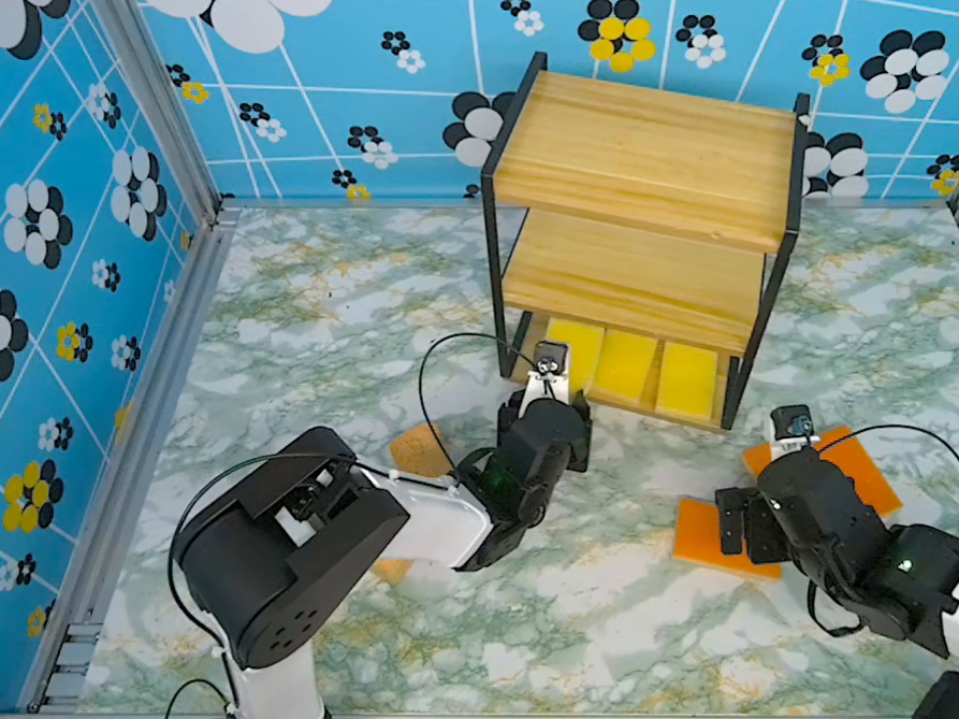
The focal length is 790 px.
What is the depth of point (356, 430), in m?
0.986
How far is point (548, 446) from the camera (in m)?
0.711
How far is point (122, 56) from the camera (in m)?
1.023
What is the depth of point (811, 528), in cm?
64.1
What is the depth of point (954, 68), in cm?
108.2
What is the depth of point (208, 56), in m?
1.068
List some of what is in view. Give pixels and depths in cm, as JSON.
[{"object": "wooden three-tier shelf black frame", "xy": [612, 207], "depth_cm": 75.2}]
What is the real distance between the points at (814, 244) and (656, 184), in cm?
50.7
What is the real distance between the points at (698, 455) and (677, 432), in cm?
3.8
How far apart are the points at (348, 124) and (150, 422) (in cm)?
48.7
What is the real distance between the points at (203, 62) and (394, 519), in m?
0.812
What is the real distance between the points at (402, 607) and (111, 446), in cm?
45.8
